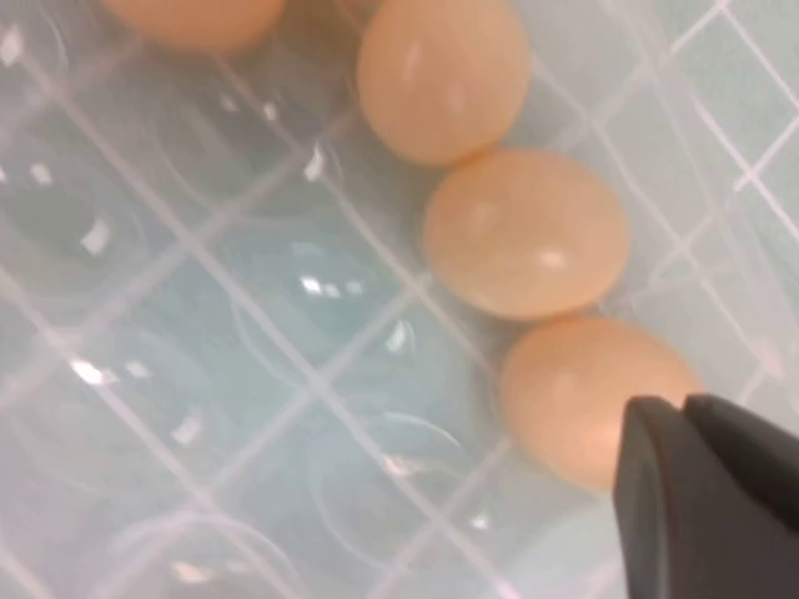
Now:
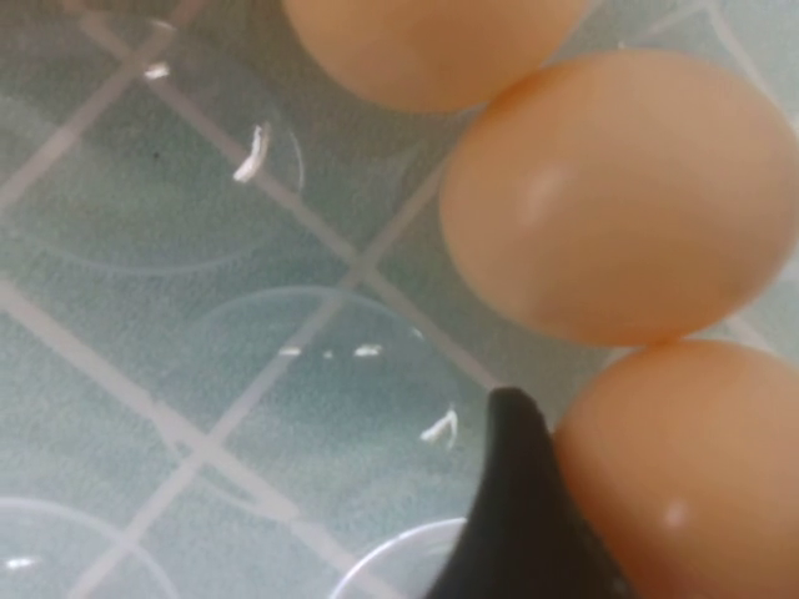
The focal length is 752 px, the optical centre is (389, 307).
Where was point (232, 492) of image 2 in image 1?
[329, 413]
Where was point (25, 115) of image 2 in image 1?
[241, 178]
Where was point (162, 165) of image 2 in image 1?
[311, 214]
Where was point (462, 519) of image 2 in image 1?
[469, 457]
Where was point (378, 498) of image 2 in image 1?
[417, 433]
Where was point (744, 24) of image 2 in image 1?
[651, 181]
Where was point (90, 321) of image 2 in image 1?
[259, 296]
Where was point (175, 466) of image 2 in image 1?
[297, 390]
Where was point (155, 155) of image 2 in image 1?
[307, 208]
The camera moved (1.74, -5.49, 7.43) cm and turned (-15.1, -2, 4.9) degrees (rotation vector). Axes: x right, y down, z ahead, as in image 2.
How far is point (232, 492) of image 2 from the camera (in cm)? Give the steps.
In image 1: (329, 413)
Lens distortion: small
Corrected for the turn = (329, 413) rotated by (15.1, 2, -4.9) degrees = (356, 217)
Shift in y = 217 - 492 = -275 px
Pixels from centre = 217 - 307 = -90 px
Depth = (focal length × move down - pixels from centre × move ahead) / shift = (752 × (-5.49) - (-90) × 7.43) / (-275) = (-4128.48 - (-668.7)) / (-275) = -3459.78 / (-275) = 12.6 cm
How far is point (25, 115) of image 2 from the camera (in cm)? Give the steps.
In image 1: (241, 178)
Lens distortion: small
Corrected for the turn = (241, 178) rotated by (15.1, 2, -4.9) degrees = (237, -25)
Shift in x = 237 - 25 = 212 px
Pixels from centre = 237 - 389 = -152 px
Depth = (focal length × move right - pixels from centre × move ahead) / shift = (752 × 1.74 - (-152) × 7.43) / 212 = (1308.48 - (-1129.36)) / 212 = 2437.84 / 212 = 11.5 cm
